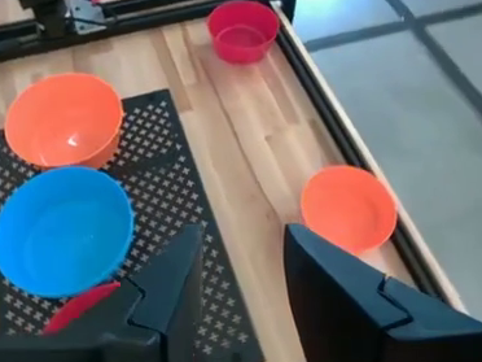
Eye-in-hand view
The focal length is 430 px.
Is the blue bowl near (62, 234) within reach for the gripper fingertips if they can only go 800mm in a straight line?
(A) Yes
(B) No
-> A
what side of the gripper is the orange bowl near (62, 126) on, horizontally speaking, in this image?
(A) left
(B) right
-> A
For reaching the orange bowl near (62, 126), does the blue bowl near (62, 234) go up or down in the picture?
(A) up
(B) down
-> A
